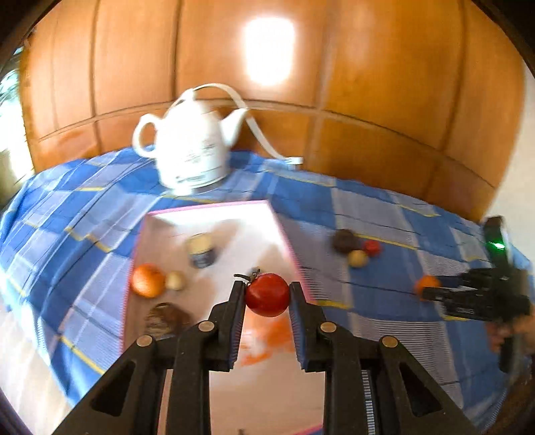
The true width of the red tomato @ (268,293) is 24 millimetres.
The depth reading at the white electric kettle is 317 millimetres.
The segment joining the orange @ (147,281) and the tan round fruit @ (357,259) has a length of 265 millimetres.
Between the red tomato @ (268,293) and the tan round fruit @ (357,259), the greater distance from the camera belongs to the tan round fruit.
